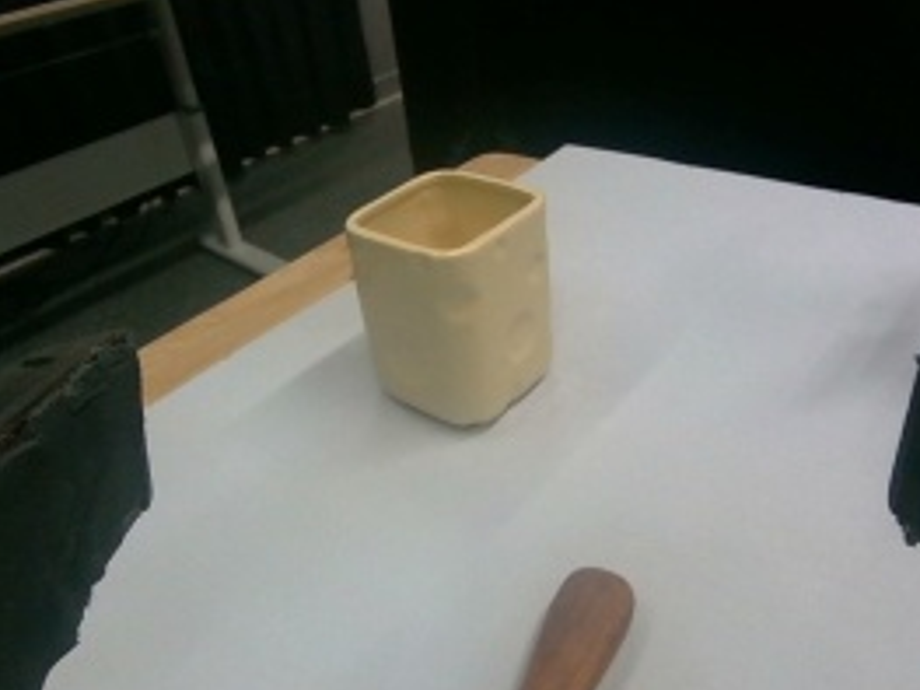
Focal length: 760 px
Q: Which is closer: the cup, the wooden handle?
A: the wooden handle
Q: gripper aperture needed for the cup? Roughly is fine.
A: approximately 97 millimeters
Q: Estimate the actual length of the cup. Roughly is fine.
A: approximately 137 millimeters
